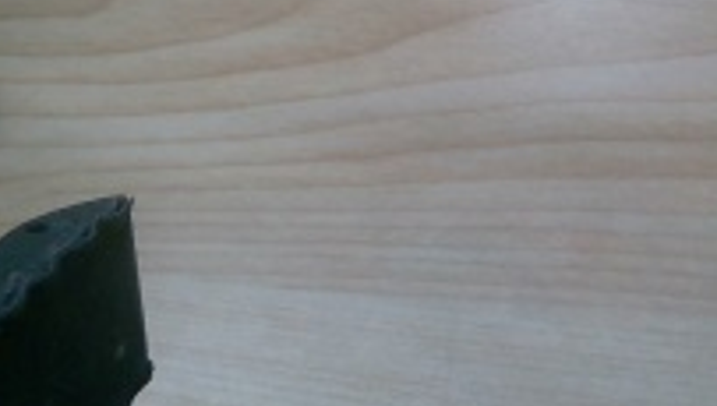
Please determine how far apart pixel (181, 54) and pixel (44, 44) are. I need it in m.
About 0.039 m
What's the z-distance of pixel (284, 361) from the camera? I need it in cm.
About 15.2 cm
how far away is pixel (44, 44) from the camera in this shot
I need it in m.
About 0.209 m
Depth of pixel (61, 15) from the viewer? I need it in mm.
About 213 mm
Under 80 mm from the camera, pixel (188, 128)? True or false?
False
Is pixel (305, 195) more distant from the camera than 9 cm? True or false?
True
